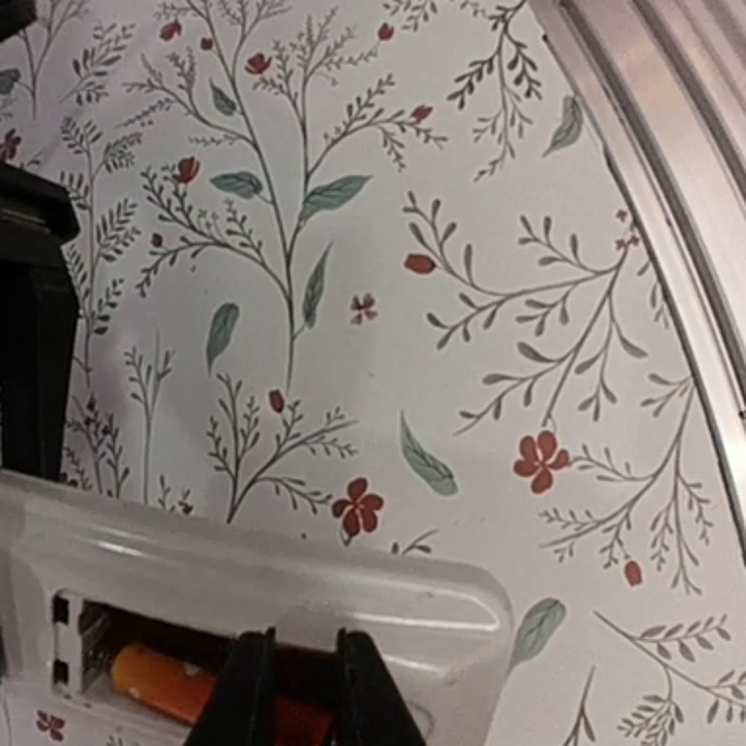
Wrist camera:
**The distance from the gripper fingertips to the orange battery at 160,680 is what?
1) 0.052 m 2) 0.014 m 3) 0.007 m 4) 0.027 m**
4)

